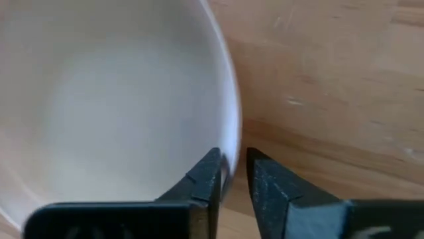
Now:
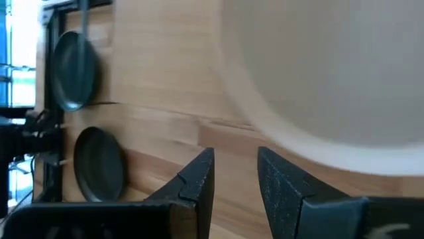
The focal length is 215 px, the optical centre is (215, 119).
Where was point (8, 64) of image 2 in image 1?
out of view
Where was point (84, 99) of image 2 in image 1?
out of view
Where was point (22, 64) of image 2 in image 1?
out of view
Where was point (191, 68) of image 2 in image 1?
out of view
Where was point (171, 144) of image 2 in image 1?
out of view
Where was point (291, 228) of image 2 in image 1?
on the gripper
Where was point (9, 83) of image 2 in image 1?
out of view
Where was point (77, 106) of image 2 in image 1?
out of view
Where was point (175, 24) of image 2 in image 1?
out of view
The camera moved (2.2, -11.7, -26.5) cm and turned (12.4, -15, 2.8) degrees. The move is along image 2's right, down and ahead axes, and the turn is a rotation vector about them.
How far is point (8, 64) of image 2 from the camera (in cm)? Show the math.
Same point in image 1: out of view, so can't triangulate
Depth ≈ 258.7 cm
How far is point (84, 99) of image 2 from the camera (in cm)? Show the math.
Same point in image 1: out of view, so can't triangulate
Depth ≈ 53.4 cm
